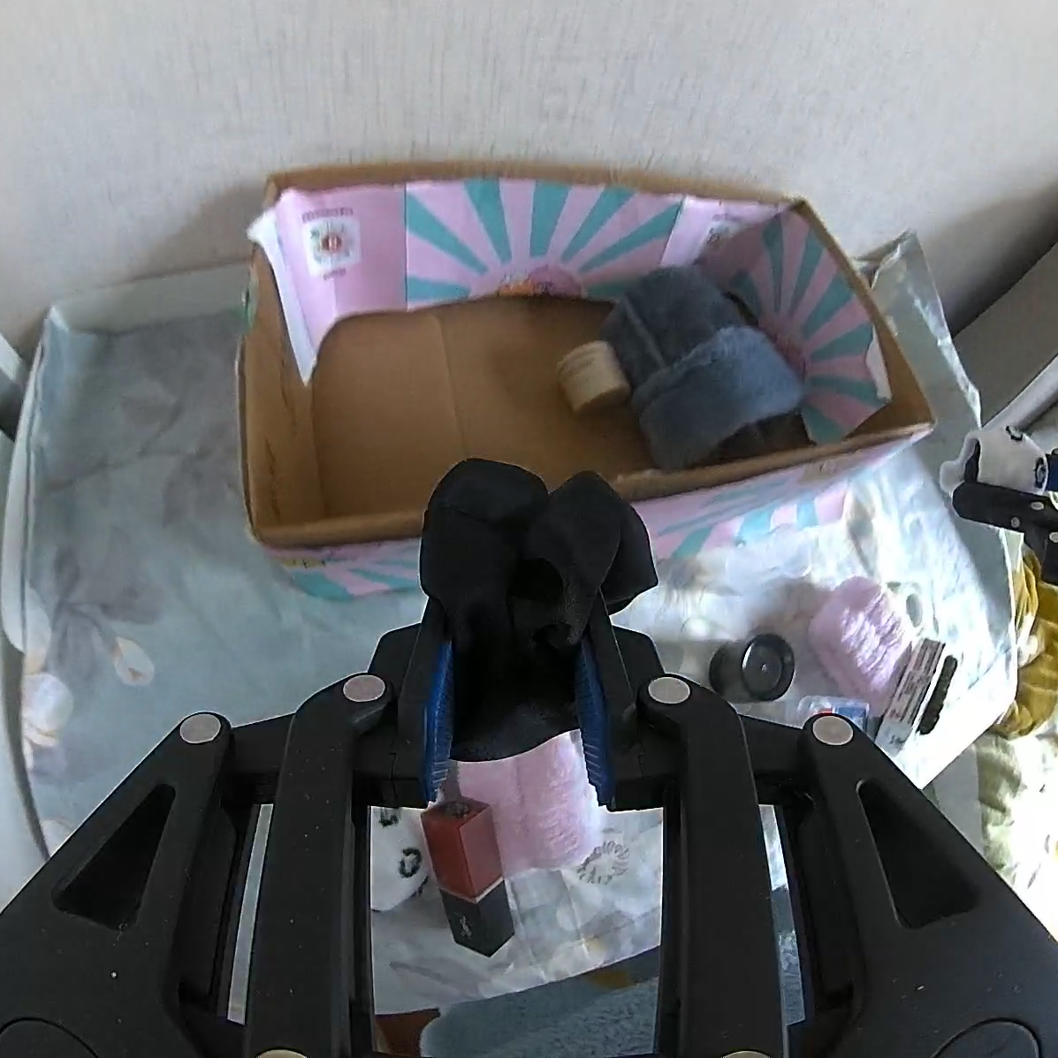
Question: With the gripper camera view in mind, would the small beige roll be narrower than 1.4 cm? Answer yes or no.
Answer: No.

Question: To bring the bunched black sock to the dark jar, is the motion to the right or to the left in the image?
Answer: Right.

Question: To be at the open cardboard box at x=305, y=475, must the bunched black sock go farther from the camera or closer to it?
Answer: Farther.

